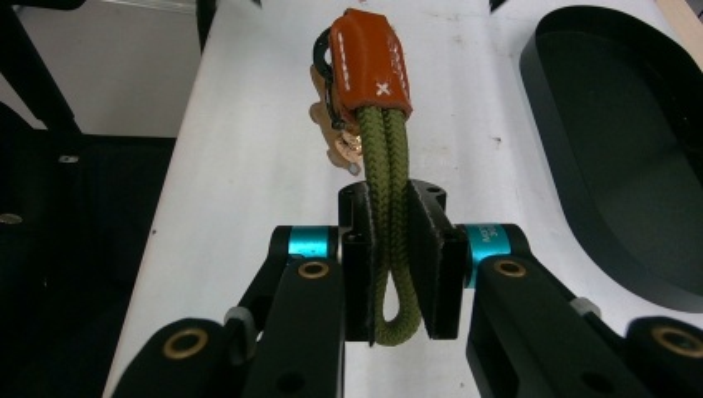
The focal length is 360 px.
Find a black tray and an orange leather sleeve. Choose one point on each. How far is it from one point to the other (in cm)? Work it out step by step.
Black tray: at (614, 78), depth ≈ 35.8 cm
Orange leather sleeve: at (365, 43), depth ≈ 8.8 cm
Difference in the image plane ≈ 27.3 cm
Depth difference = 35.8 - 8.8 = 27.0 cm
Straight-line distance = √(difference in the image plane² + depth difference²) = √(27.3² + 27.0²) = 38.4 cm
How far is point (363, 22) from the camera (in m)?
0.091
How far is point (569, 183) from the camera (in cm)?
26.9
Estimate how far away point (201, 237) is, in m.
0.238
